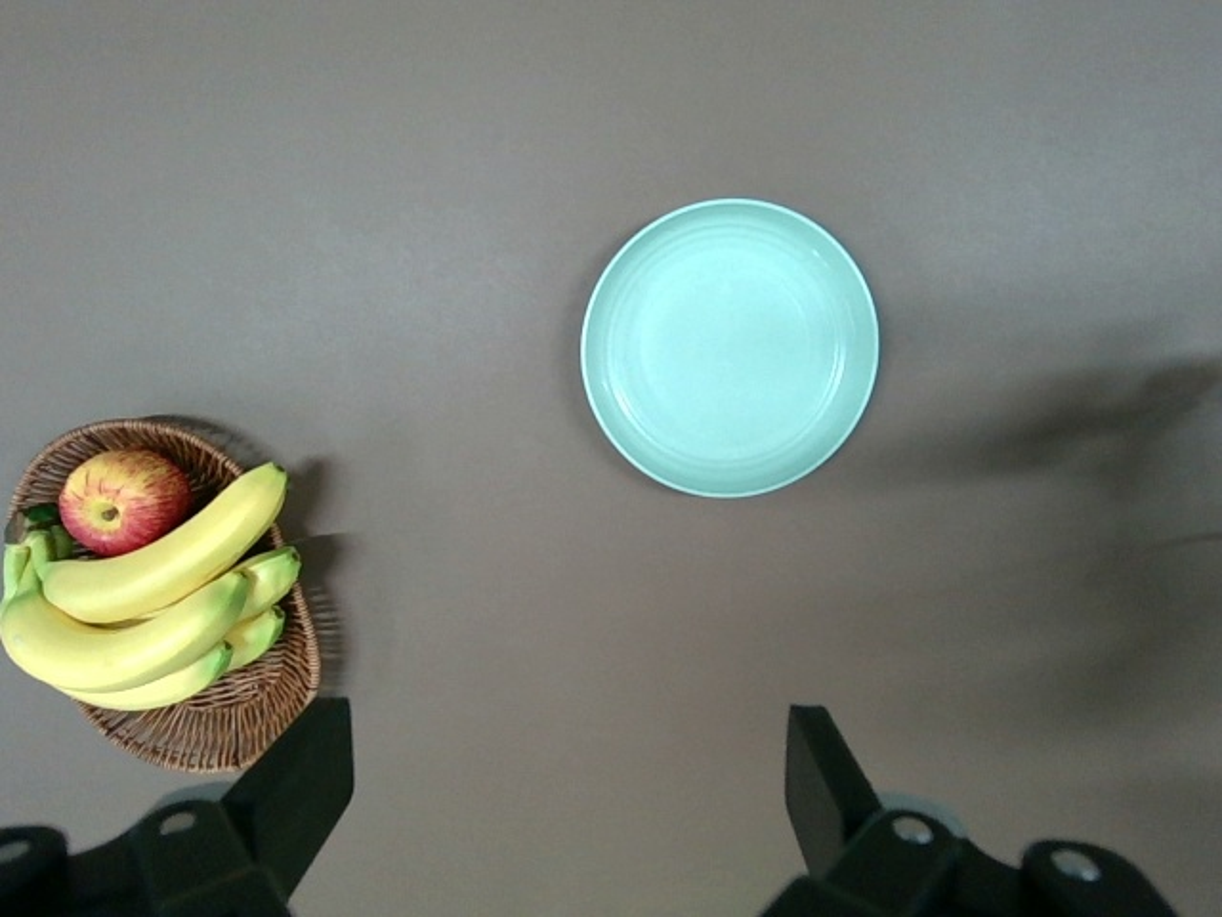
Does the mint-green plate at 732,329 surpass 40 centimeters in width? no
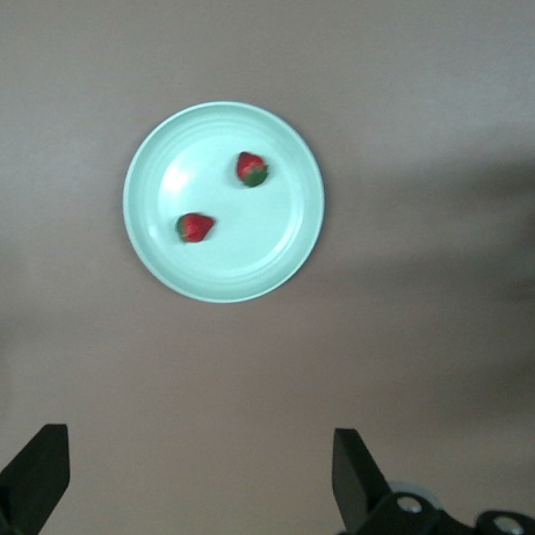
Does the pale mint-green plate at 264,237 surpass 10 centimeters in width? yes
